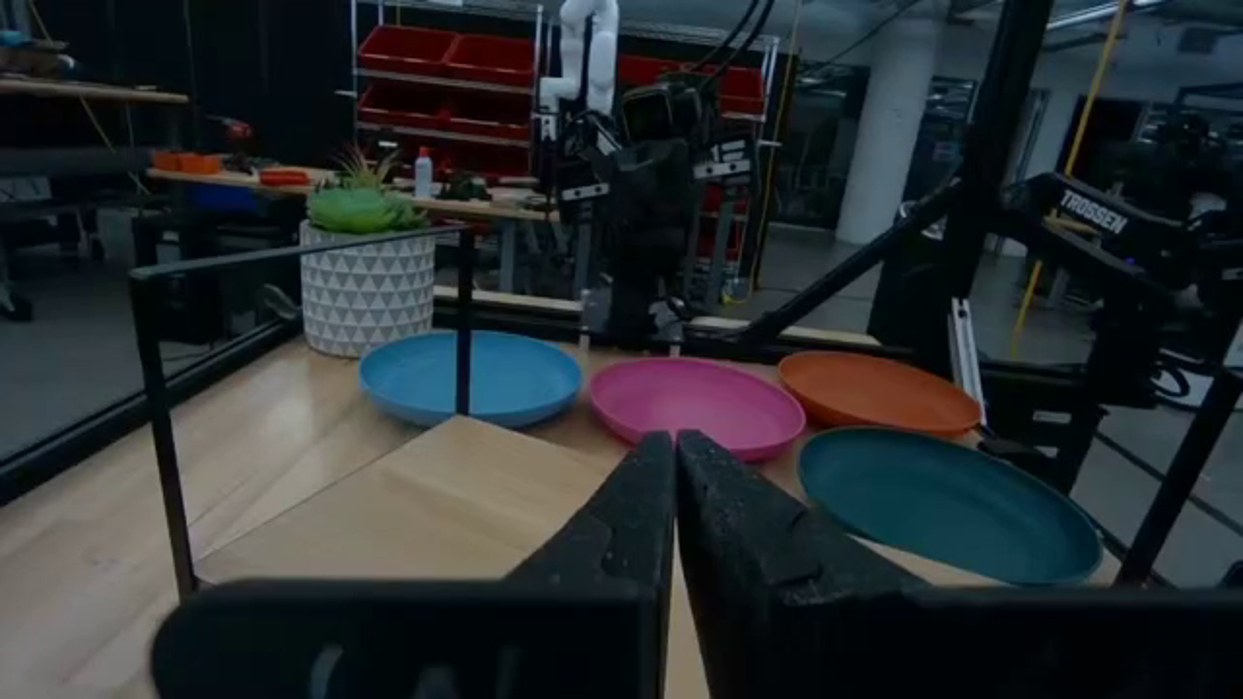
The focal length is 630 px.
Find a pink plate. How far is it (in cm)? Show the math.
Location: (653, 395)
Edges: (592, 388), (804, 424)
Size in the image = √((804 - 592)² + (424 - 388)²) = 215 px
Real size ≈ 20.3 cm
Depth = focal length · real size / size in the image = 630 · 20.3 / 215 = 59.5 cm
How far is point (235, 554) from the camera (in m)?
0.30
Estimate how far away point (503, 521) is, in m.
0.34
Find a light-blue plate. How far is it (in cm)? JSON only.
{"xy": [525, 375], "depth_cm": 61.8}
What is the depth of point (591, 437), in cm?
55.1
